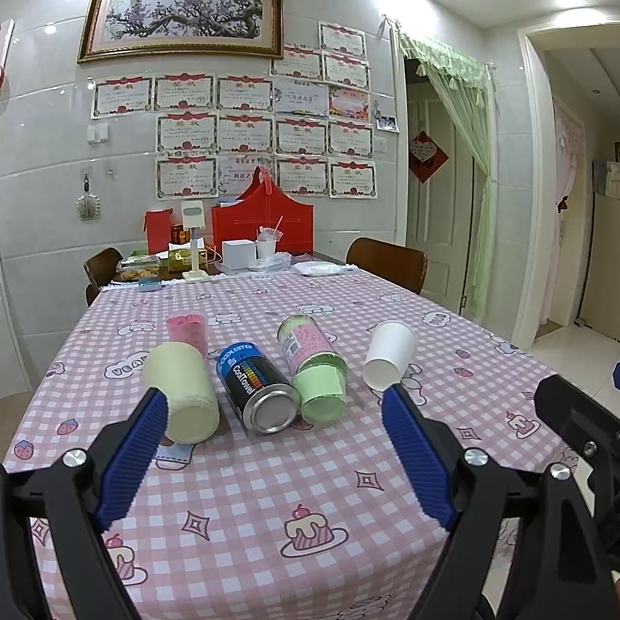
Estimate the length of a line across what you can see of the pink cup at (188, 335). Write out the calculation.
True size ≈ 5.7 cm
Opposite edges: (168, 337), (207, 335)
Apparent size = √((207 - 168)² + (337 - 335)²) = 39 px
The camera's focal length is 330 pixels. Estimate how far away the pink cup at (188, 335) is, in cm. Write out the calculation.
Depth = focal length · true size / apparent size = 330 · 5.7 / 39 = 48.2 cm
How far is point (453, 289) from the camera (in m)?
2.315
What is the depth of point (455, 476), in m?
0.065
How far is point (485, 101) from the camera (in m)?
1.628
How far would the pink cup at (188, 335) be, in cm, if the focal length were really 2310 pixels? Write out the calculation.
Depth = focal length · true size / apparent size = 2310 · 5.7 / 39 = 337.6 cm
